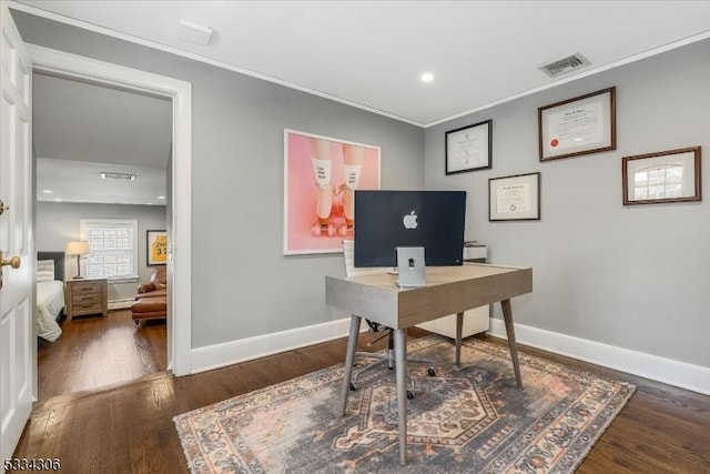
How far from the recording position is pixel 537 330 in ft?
9.78

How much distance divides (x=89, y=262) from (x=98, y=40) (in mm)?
6457

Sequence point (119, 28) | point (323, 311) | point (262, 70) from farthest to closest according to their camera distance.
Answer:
point (323, 311) → point (262, 70) → point (119, 28)

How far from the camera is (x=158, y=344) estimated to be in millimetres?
3914

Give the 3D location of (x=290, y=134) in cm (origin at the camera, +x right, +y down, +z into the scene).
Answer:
(-57, -89, 288)

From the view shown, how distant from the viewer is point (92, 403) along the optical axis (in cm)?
200

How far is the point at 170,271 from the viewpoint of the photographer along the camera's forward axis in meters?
2.71

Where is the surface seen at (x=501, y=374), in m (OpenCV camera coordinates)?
(1.06, 1.00, 2.38)

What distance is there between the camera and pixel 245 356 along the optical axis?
2656mm

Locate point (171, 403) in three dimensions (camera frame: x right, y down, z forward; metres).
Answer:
(-1.13, 1.02, 2.02)

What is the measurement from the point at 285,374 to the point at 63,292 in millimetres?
5705

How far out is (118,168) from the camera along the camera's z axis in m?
4.62

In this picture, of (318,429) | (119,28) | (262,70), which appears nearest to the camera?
(318,429)

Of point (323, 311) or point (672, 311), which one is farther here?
point (323, 311)

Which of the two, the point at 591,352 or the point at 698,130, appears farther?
the point at 591,352

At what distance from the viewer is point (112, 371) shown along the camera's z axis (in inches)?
119

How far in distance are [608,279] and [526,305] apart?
70 cm

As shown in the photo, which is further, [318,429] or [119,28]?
[119,28]

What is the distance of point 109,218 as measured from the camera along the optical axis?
7090mm

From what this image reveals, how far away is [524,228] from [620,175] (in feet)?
2.71

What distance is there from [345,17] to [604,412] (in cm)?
276

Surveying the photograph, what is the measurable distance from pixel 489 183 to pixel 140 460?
338cm

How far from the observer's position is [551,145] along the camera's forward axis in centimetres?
289
